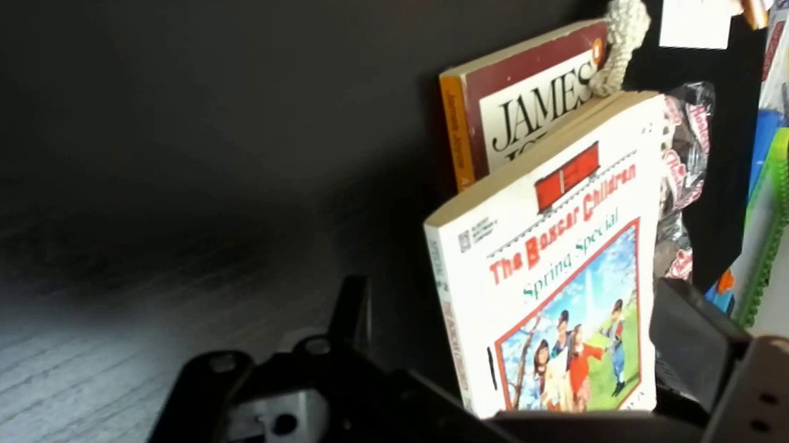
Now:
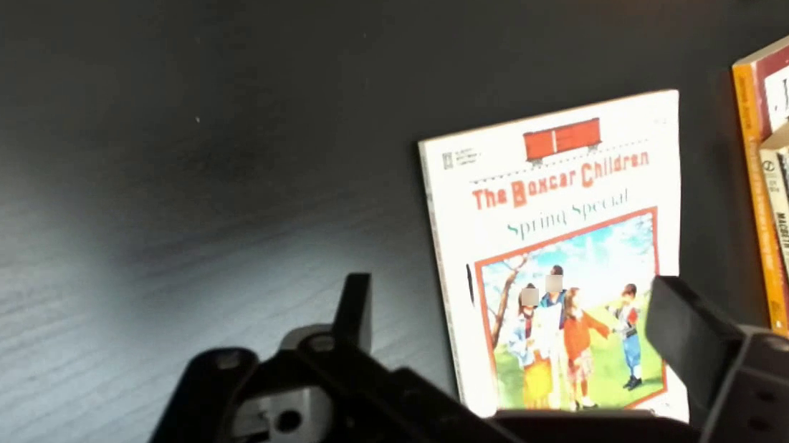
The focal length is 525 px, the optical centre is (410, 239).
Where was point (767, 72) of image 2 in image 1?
[483, 91]
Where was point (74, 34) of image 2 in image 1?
out of view
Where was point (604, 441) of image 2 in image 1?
on the gripper
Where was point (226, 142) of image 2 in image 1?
out of view
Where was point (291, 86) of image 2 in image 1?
out of view
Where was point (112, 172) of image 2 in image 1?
out of view
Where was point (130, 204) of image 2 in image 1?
out of view
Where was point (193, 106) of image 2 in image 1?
out of view
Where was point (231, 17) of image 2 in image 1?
out of view
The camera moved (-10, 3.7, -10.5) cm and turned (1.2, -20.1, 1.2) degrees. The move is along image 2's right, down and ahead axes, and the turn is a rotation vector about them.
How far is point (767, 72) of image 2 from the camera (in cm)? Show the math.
Match in image 1: (483, 91)
Lens distortion: small
With the camera's turn undone = (483, 91) rotated by (-1.2, 20.1, -1.2) degrees = (685, 82)
Shift in x = 685 - 767 = -82 px
Pixels from centre = 685 - 410 = 275 px
Depth = (focal length * move right - pixels from centre * move ahead) / shift = (525 * (-10) - 275 * (-10.5)) / (-82) = (-5250 - (-2887.5)) / (-82) = -2362.5 / (-82) = 28.8 cm
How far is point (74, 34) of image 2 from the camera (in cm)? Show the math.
Match in image 1: out of view, so can't triangulate
Estimated depth ≈ 16.5 cm
